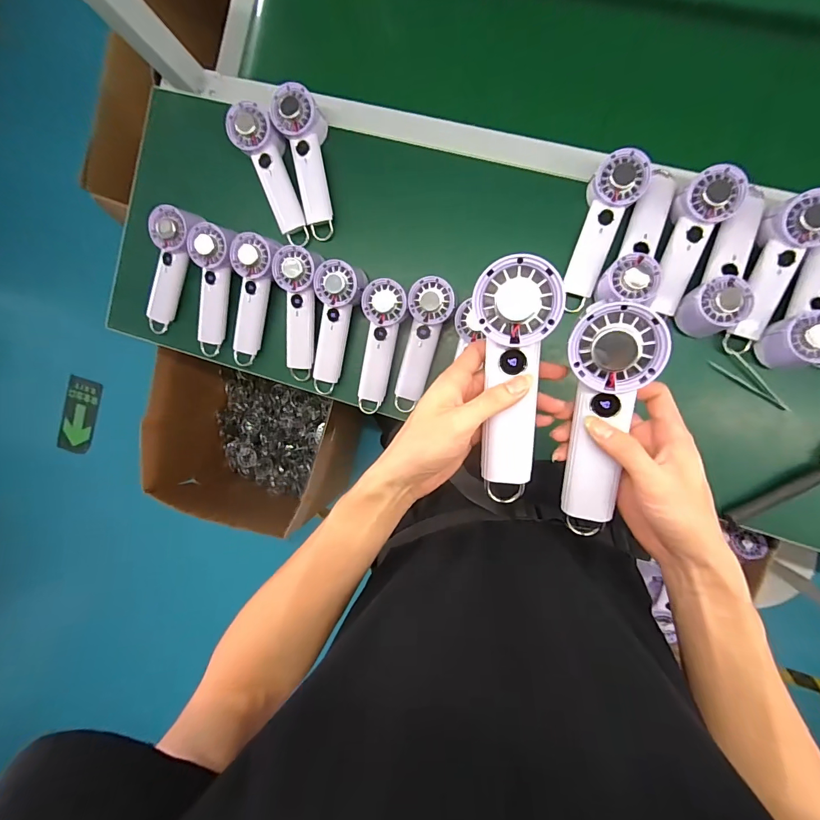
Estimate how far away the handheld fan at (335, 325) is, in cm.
62.7
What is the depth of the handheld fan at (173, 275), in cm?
66.0
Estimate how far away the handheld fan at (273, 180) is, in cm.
61.1
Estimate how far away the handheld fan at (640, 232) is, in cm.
54.9
